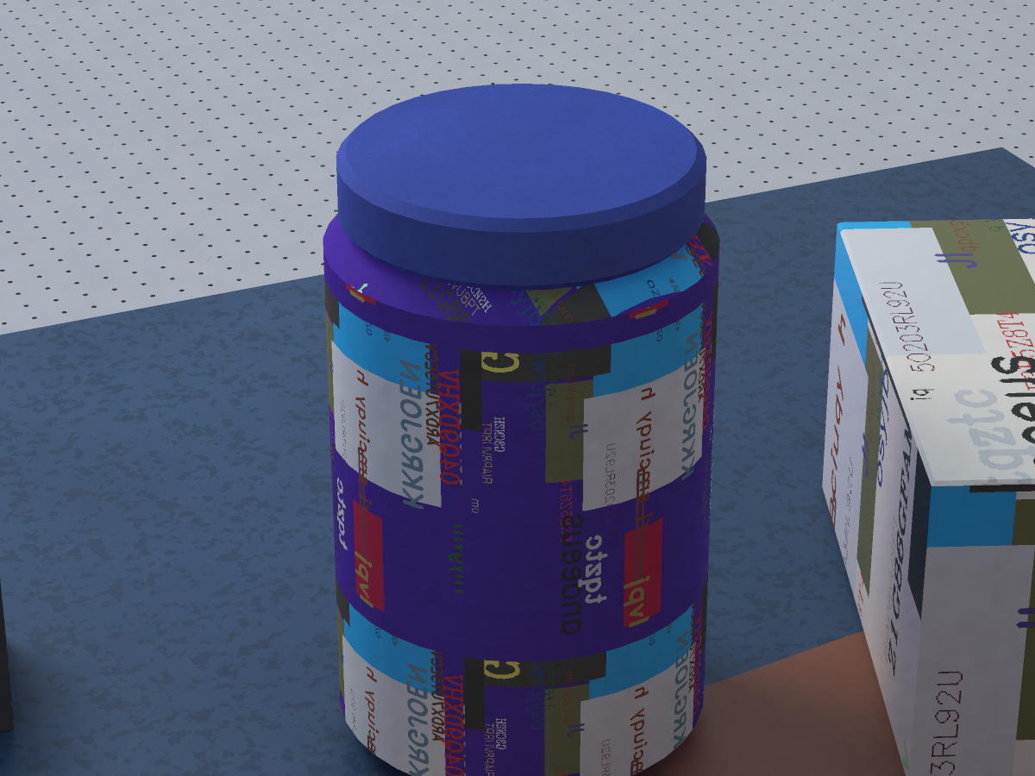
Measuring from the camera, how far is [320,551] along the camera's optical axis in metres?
0.67

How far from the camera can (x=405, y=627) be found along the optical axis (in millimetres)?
564

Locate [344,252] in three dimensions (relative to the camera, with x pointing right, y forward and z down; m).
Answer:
(-0.034, 0.547, -0.027)

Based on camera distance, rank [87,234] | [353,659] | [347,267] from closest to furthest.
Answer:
[347,267] < [353,659] < [87,234]

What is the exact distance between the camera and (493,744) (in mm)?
569

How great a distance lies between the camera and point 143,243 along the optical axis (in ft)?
9.13

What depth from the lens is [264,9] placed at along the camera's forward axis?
339.6 cm

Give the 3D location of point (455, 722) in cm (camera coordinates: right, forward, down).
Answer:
(-1.3, 56.9, 6.9)

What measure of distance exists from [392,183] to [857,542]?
0.17 metres

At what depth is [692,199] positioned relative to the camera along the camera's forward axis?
1.767 feet

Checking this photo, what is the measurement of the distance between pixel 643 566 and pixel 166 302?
2137mm

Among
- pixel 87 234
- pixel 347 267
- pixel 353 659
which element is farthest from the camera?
pixel 87 234

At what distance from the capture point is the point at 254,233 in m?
2.80

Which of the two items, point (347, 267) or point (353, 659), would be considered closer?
point (347, 267)

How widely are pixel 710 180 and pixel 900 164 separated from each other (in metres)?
0.21

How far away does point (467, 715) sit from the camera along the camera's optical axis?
1.860 feet

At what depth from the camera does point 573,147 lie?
0.55 meters

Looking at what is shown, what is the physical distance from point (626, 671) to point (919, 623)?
0.06 metres

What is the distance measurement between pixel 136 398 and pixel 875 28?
2.68 metres

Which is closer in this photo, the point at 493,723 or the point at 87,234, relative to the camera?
the point at 493,723

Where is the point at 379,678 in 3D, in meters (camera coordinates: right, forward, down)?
(-0.029, 0.576, 0.060)

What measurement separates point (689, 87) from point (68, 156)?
2.329 feet
